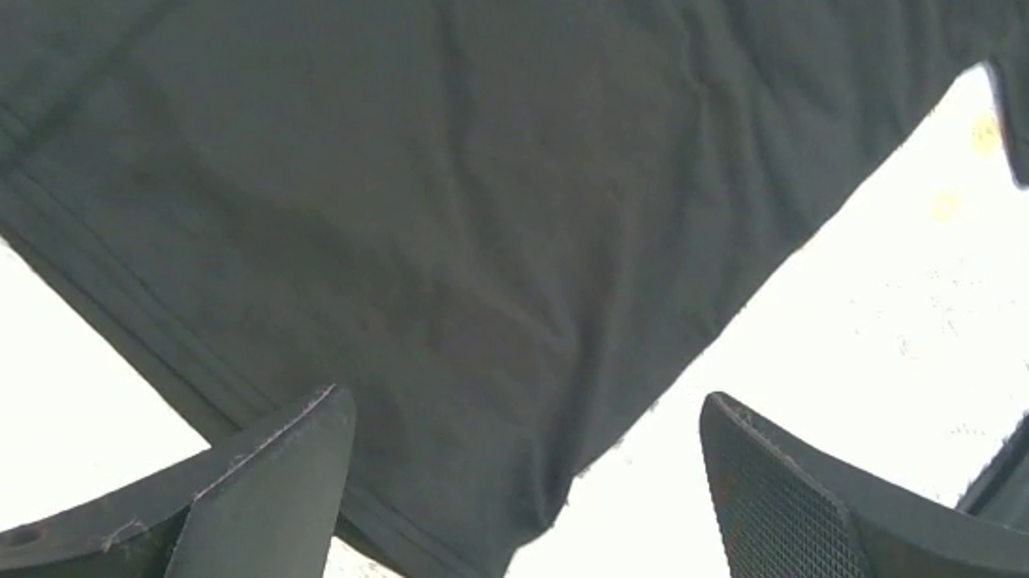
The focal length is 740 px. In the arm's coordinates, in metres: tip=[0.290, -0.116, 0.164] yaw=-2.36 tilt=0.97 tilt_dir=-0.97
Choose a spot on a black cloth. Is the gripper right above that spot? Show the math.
Black cloth: at (456, 140)
Where the gripper would land: (429, 387)
Offset right in the image: about 0.008 m
Offset up in the image: about 0.099 m
Image right, in the arm's axes = (cos(yaw), sin(yaw)) = (cos(-2.36), sin(-2.36)) = (-0.710, -0.704)
Image up, in the arm's axes = (-sin(yaw), cos(yaw)) = (0.704, -0.710)
Move = offset right * image right + offset up * image up = 0.008 * (-0.710, -0.704) + 0.099 * (0.704, -0.710) = (0.064, -0.076) m
New position = tip + move = (0.290, -0.116) + (0.064, -0.076) = (0.354, -0.192) m
Length of the move = sqrt(0.064^2 + (-0.076)^2) = 0.099 m
Lined up (within 0.02 m)? 0.099 >= 0.02, so no
